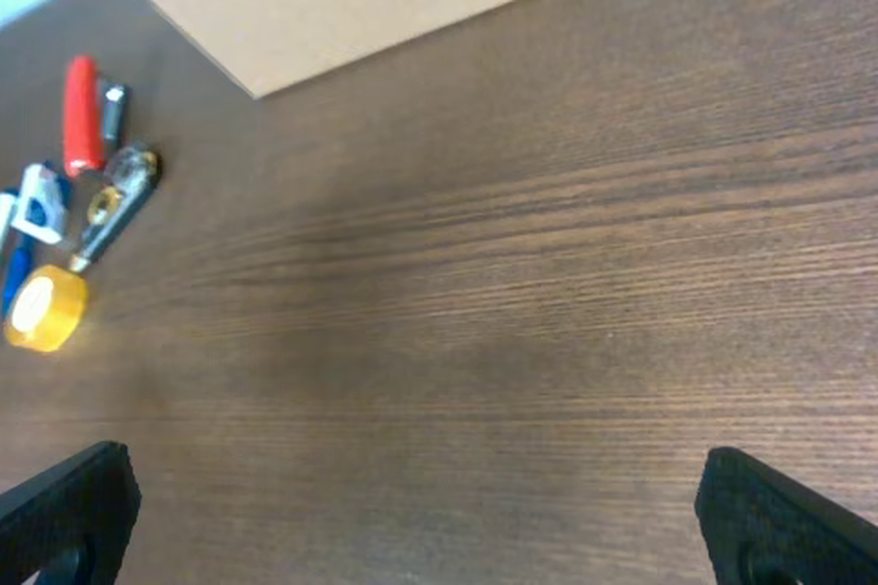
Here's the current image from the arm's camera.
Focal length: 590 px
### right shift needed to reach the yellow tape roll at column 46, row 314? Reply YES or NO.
NO

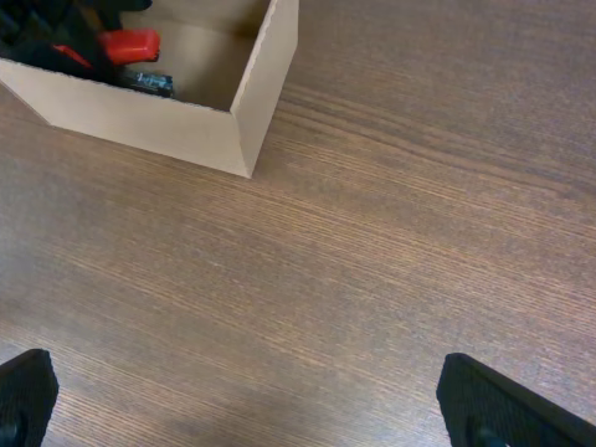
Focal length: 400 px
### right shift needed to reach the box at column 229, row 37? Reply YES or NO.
NO

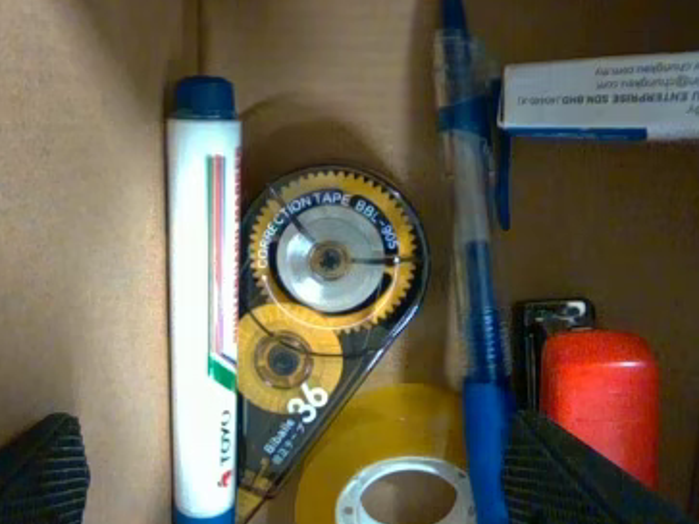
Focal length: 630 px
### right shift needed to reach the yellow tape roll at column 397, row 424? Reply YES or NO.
YES

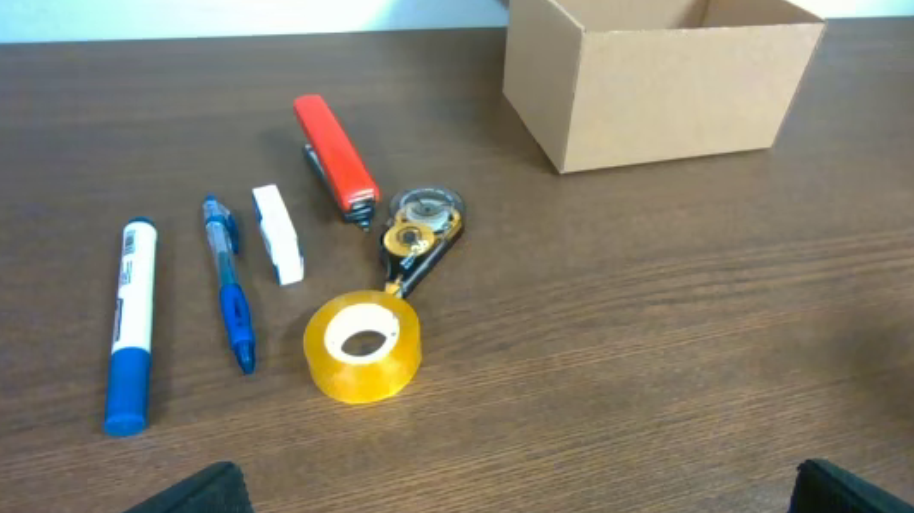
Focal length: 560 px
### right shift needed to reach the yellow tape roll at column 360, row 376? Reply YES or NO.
NO

